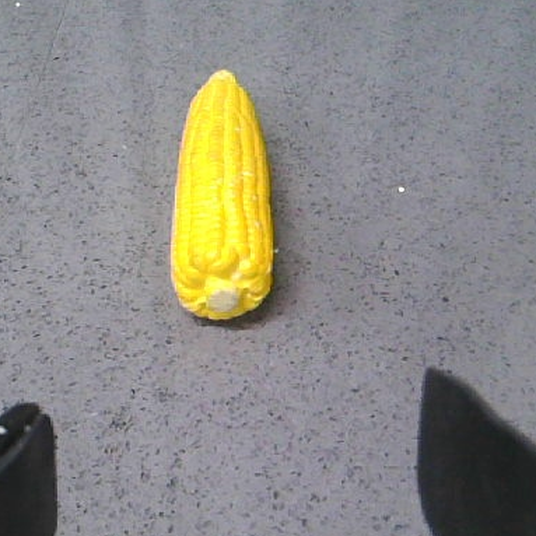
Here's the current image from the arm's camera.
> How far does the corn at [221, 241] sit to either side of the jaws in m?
left by 0.007 m
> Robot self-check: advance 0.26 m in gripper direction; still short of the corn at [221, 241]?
no
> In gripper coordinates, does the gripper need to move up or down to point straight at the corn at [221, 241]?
down
